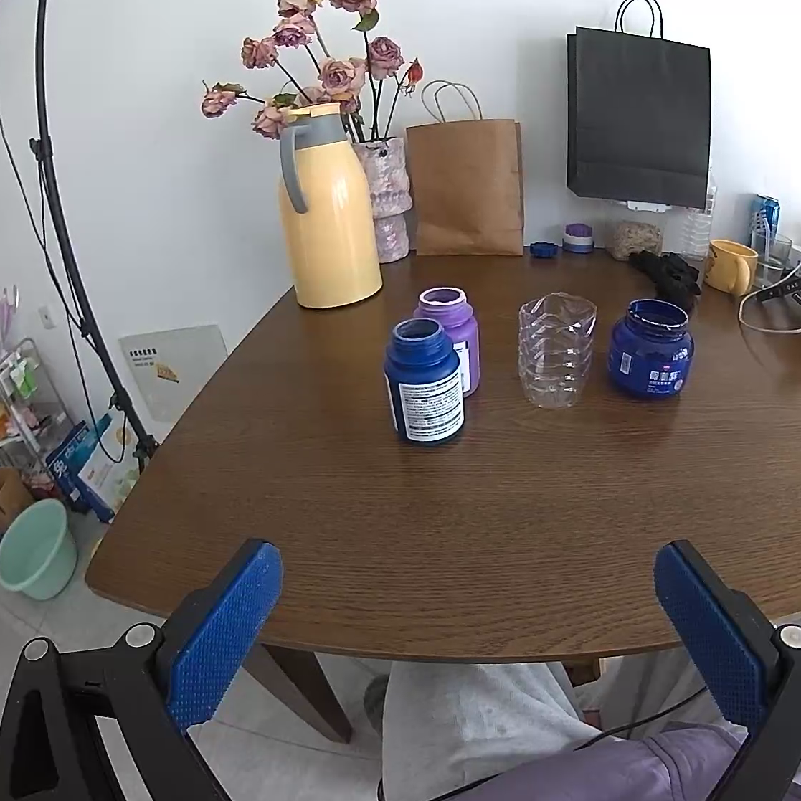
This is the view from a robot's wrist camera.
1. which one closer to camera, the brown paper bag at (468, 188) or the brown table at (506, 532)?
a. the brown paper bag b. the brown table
b.
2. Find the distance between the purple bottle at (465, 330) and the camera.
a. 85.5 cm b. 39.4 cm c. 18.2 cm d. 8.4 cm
b.
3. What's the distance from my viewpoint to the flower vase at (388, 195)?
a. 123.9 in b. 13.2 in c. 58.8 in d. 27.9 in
d.
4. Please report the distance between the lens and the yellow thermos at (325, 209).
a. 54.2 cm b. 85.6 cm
a.
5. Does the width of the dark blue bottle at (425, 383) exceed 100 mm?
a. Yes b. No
b.
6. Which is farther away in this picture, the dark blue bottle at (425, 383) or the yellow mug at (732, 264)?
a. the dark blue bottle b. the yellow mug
b.
